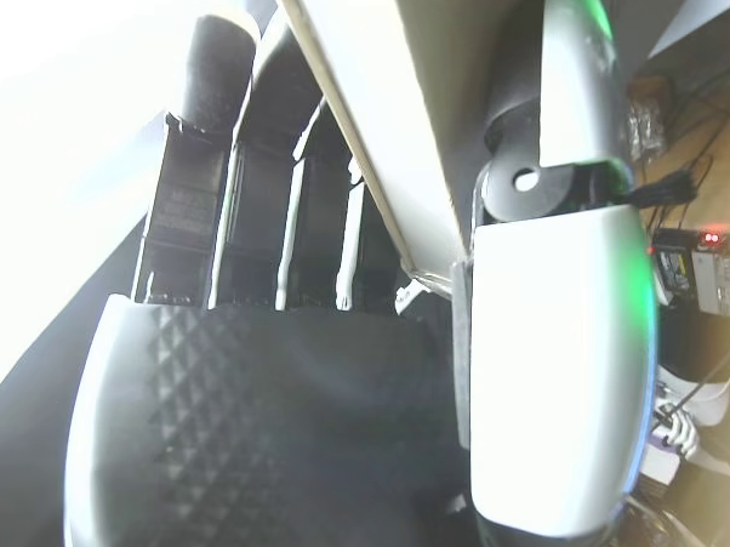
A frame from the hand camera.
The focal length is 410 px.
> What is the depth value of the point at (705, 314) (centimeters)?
79.5 centimeters, roughly.
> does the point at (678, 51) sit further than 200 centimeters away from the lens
Nope
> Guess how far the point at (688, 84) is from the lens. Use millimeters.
Depth: 930 millimeters.
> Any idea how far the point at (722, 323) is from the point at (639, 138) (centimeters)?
Just about 44.5 centimeters.
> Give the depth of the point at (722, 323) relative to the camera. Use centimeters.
Depth: 77.8 centimeters.
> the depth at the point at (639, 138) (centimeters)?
Roughly 91.2 centimeters from the viewpoint.
